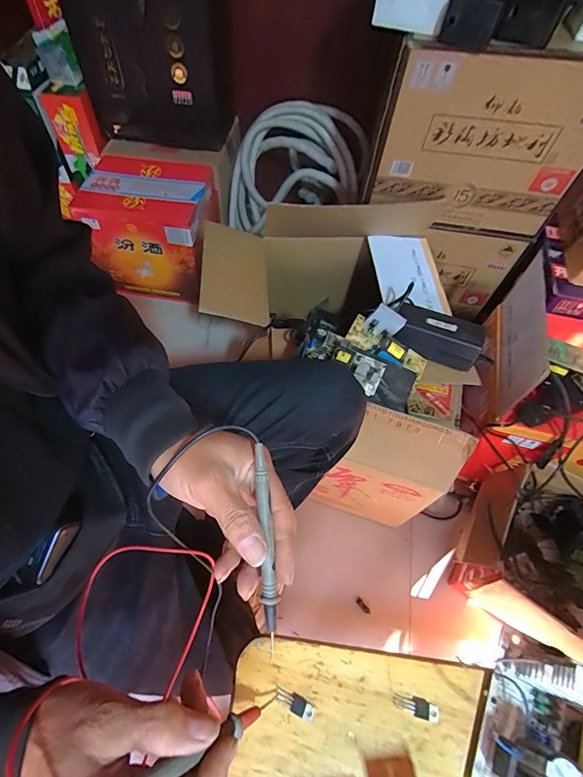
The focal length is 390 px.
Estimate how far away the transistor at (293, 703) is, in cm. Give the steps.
Opposite edges: (277, 688), (312, 719)
Actual size ≈ 3.4 cm
Size in pixels = √((312 - 277)² + (719 - 688)²) = 47 px
Depth = focal length · actual size / size in pixels = 390 · 3.4 / 47 = 28.2 cm
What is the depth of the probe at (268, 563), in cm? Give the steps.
Opposite edges: (262, 444), (271, 656)
Actual size ≈ 14.7 cm
Size in pixels = √((271 - 262)² + (656 - 444)²) = 212 px
Depth = focal length · actual size / size in pixels = 390 · 14.7 / 212 = 27.0 cm
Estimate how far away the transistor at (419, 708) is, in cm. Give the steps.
Opposite edges: (393, 696), (439, 719)
Actual size ≈ 3.6 cm
Size in pixels = √((439 - 393)² + (719 - 696)²) = 51 px
Depth = focal length · actual size / size in pixels = 390 · 3.6 / 51 = 27.5 cm
